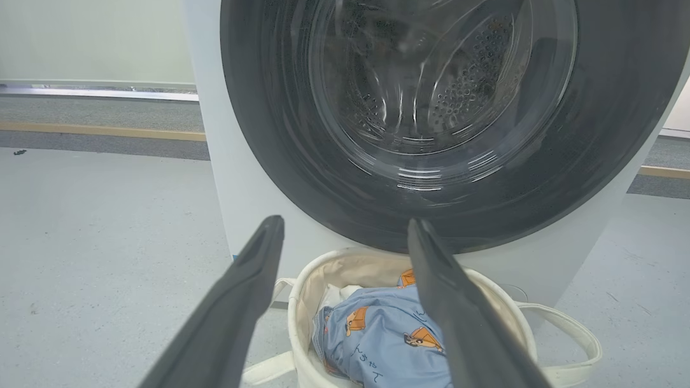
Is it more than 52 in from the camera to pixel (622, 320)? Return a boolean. false
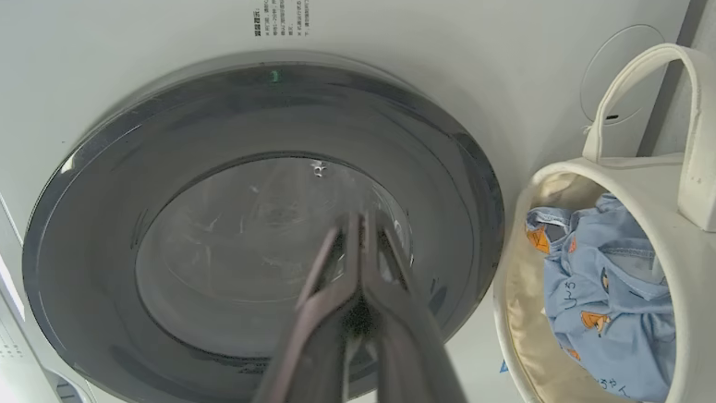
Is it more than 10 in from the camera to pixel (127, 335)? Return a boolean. true
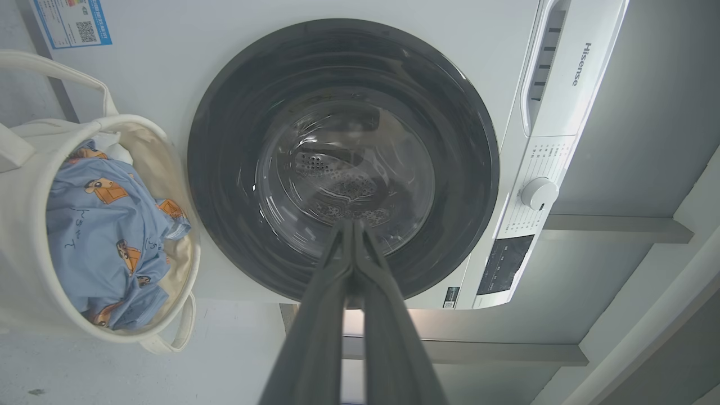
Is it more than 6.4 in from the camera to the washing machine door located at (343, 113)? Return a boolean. true
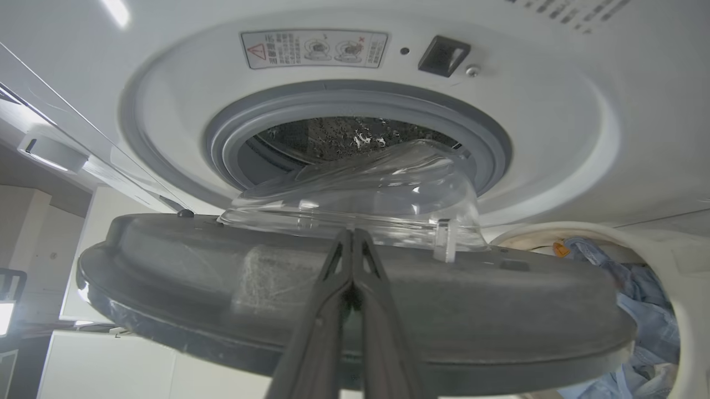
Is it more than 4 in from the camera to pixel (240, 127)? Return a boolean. true
